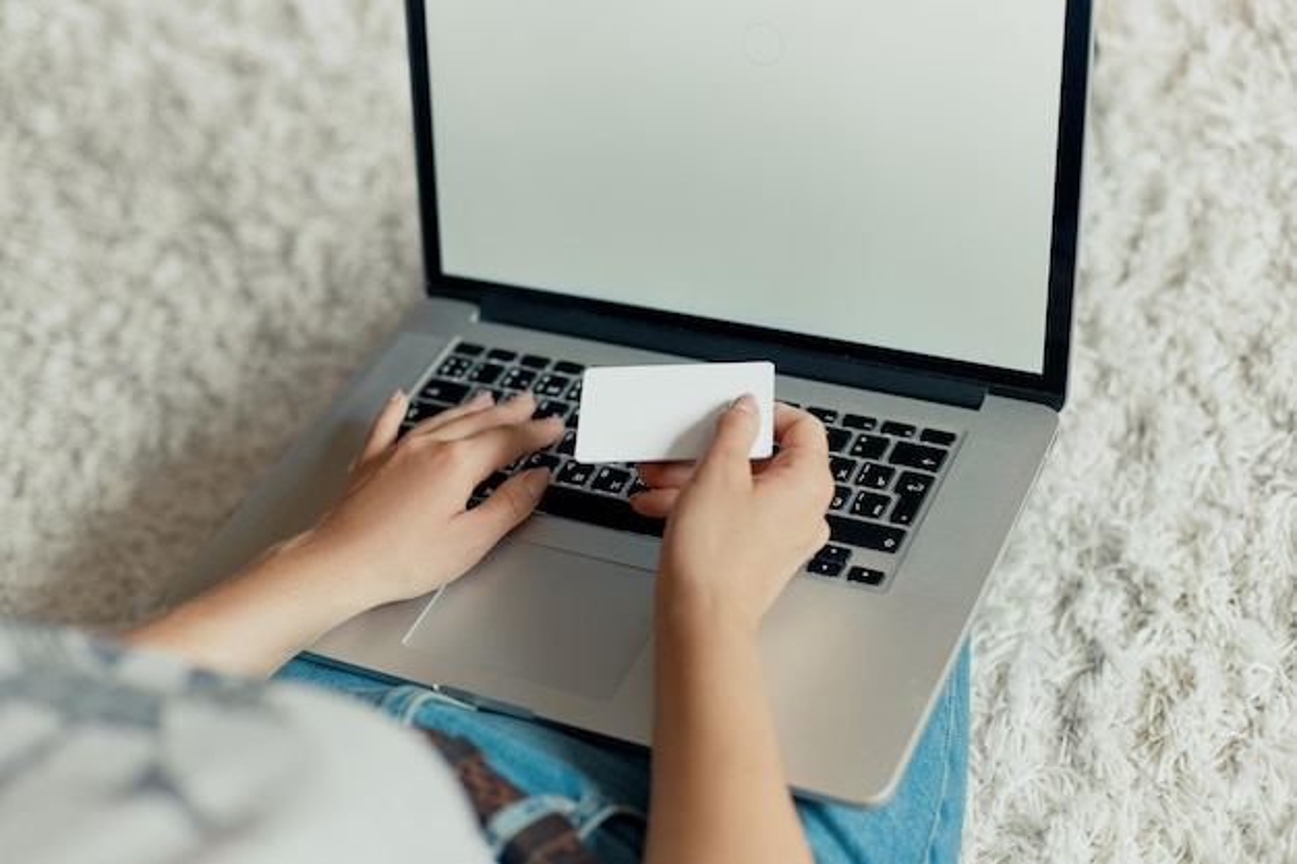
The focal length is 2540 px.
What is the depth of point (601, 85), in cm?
123.0
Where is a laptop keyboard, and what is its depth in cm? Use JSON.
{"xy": [601, 492], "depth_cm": 119.1}
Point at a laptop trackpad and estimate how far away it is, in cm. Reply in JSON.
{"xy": [541, 618], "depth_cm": 115.1}
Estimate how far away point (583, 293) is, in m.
1.289
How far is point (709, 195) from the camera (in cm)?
123.0
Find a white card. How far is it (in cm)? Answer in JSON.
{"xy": [668, 409], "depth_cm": 110.8}
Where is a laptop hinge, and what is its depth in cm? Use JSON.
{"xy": [726, 347], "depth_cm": 125.6}
